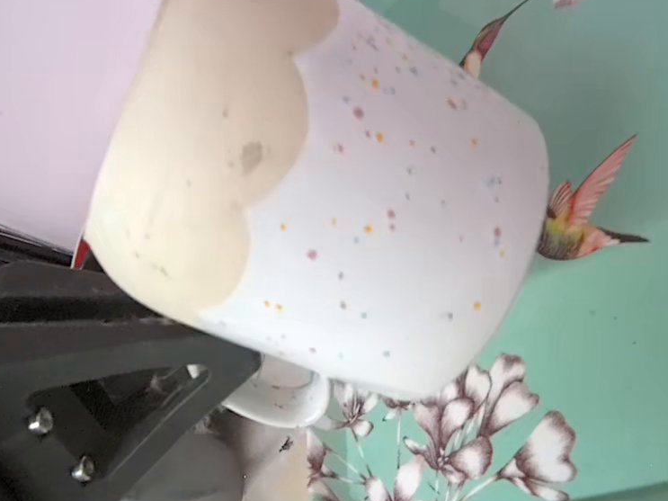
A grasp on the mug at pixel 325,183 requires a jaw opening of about 9.1 centimeters.
